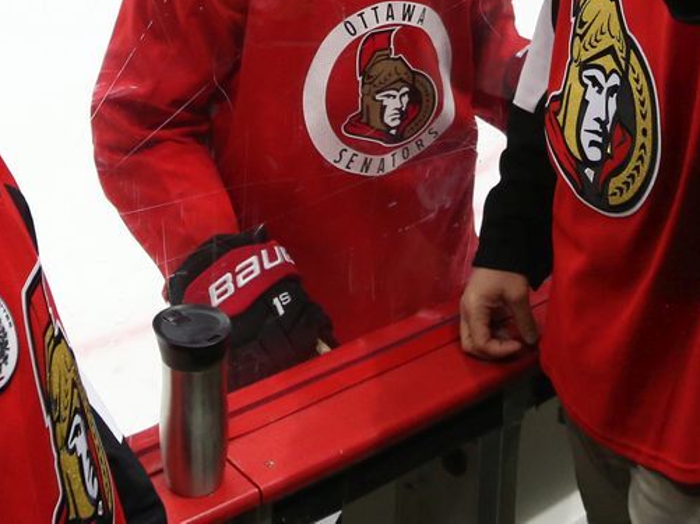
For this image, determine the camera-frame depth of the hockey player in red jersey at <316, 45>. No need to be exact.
Approximately 235 centimetres.

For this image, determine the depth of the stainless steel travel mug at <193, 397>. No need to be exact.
Approximately 205 centimetres.

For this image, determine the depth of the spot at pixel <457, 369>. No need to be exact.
Approximately 233 centimetres.

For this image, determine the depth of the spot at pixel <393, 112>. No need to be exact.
Approximately 240 centimetres.

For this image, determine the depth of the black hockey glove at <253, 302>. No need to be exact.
Approximately 231 centimetres.

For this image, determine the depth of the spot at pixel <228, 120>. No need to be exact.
Approximately 237 centimetres.

